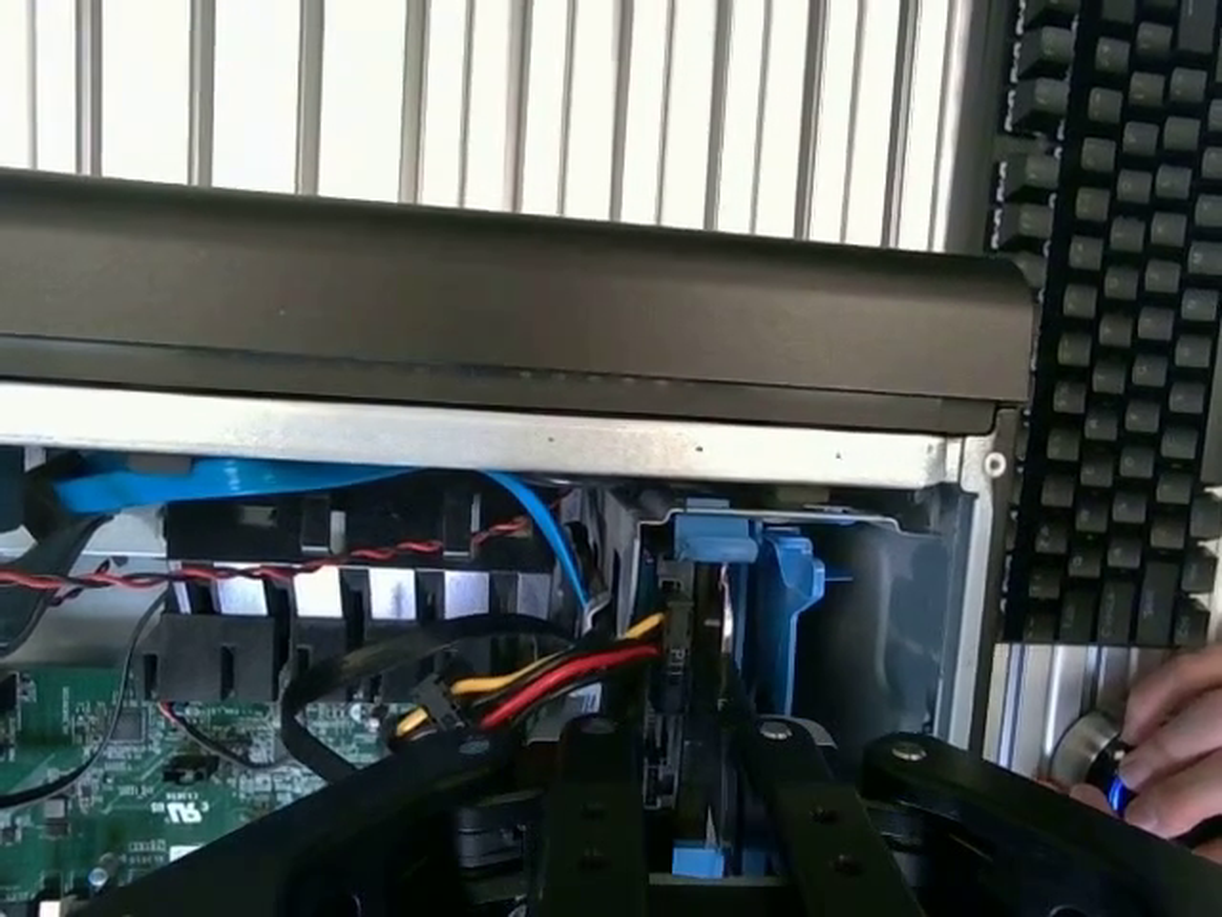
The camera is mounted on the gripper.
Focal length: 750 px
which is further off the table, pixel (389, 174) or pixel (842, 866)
Pixel (842, 866)

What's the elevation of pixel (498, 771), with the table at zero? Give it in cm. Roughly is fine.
Around 22 cm

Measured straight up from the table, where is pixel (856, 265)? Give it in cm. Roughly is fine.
Around 17 cm

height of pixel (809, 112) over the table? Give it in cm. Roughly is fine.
Around 0 cm

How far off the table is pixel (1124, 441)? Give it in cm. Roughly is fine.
Around 3 cm

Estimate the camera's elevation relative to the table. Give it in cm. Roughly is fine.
Around 32 cm

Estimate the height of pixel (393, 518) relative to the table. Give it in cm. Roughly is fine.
Around 11 cm

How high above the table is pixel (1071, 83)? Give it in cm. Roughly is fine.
Around 3 cm

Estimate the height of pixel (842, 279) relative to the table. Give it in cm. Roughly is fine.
Around 17 cm

